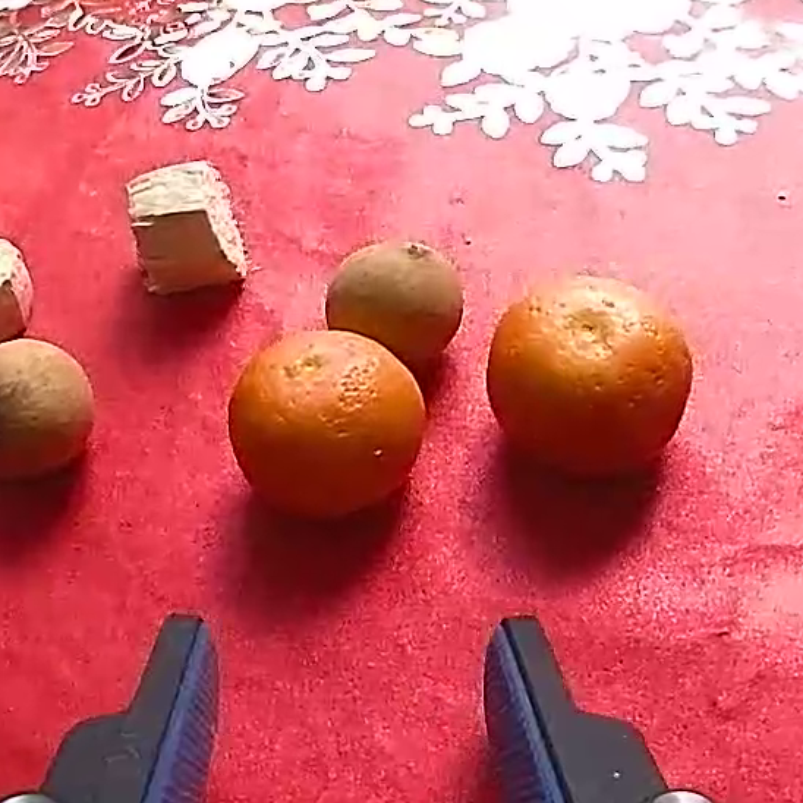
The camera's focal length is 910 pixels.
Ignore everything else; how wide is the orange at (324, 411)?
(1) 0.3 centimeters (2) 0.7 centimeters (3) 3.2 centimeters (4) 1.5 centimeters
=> 3
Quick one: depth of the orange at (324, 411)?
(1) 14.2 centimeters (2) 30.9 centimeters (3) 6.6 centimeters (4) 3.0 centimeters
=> 1
